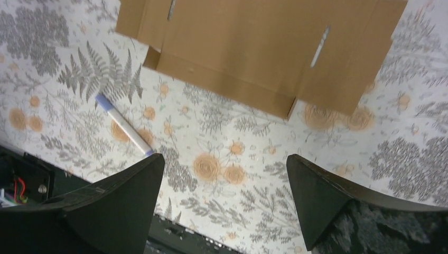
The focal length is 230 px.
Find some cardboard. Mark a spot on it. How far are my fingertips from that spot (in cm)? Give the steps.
Where the fingertips would meet: at (224, 157), depth ~ 14.9 cm
Cardboard: at (235, 46), depth ~ 29.1 cm
Forward = object depth - fingertip depth = 29.1 - 14.9 = 14.2 cm
Right of the fingertips ~ 1.3 cm
Down from the fingertips ~ -12.4 cm
Total distance = sqrt(forward**2 + right**2 + down**2) = sqrt(14.2**2 + 1.3**2 + (-12.4)**2) = 18.9 cm
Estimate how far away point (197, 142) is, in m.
0.329
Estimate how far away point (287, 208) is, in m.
0.315
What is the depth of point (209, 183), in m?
0.337
